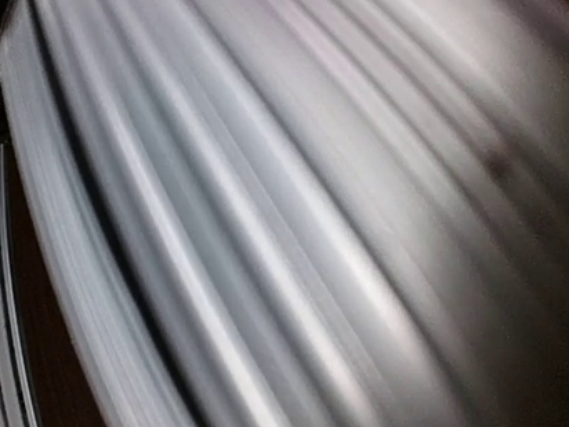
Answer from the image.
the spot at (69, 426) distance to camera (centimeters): 29.5
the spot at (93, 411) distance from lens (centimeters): 29.0
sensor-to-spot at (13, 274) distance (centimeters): 35.1
